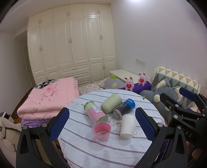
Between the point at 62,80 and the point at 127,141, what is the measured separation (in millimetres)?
1501

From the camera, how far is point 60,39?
151.4cm

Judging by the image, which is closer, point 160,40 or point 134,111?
point 134,111

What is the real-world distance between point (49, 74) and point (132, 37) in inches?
83.66

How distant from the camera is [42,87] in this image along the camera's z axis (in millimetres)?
1155

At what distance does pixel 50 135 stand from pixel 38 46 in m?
2.242

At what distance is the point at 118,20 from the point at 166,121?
2214 mm

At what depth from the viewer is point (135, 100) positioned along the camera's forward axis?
18.57 inches

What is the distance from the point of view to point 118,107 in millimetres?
363

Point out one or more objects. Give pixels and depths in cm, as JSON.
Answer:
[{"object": "pale green cup", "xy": [112, 103], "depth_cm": 39.9}, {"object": "white paper cup", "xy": [127, 126], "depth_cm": 26.0}, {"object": "pink-green jar", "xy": [95, 111], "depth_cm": 34.2}, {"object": "wardrobe", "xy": [72, 42], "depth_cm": 166.0}, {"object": "pink translucent cup", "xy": [101, 131], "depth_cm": 30.2}, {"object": "folded pink quilt", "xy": [48, 99], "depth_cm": 82.6}]

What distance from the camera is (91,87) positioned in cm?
165.7

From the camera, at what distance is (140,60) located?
136.2 cm

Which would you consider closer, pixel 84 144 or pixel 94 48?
pixel 84 144

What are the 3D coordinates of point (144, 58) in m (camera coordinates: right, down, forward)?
(0.775, -0.482, 1.239)

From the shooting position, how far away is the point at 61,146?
22.8 cm

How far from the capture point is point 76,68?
6.382 ft

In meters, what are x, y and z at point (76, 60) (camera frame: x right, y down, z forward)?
(-0.650, -0.628, 1.870)

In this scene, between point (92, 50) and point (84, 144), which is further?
point (92, 50)
